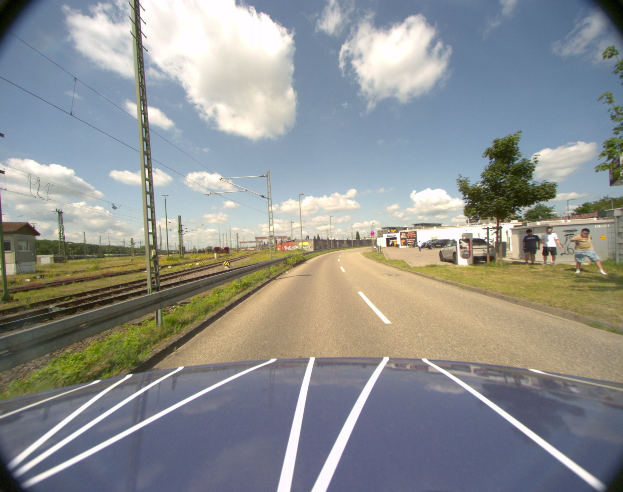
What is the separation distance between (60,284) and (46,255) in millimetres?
46804

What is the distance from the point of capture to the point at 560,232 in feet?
32.9

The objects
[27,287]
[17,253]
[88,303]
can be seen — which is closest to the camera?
[88,303]

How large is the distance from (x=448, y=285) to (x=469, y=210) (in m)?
4.11

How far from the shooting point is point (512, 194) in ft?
28.2

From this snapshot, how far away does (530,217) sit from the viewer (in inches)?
2867

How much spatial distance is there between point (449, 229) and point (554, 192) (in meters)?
50.3

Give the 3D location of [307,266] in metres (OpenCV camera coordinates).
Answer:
(-0.42, 1.46, 17.44)

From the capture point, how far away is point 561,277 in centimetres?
773

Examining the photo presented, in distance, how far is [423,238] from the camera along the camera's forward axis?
5472 cm

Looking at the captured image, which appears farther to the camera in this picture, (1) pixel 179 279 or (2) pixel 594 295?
(1) pixel 179 279

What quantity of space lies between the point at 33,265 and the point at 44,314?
32773mm

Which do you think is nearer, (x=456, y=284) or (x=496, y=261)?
(x=456, y=284)

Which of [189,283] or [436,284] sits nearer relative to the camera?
[436,284]

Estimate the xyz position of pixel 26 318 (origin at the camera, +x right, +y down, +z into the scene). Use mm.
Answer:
(-8559, 2099, 6538)

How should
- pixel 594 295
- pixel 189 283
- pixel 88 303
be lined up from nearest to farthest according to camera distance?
pixel 594 295
pixel 88 303
pixel 189 283

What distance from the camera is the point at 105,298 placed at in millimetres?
9403

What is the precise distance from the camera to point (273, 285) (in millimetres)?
9468

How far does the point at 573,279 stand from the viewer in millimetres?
7363

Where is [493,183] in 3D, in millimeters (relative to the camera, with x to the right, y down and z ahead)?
(7469, -2682, 9023)

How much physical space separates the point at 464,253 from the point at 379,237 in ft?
220

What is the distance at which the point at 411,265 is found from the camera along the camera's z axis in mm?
15471

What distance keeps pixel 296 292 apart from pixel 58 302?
32.2 feet
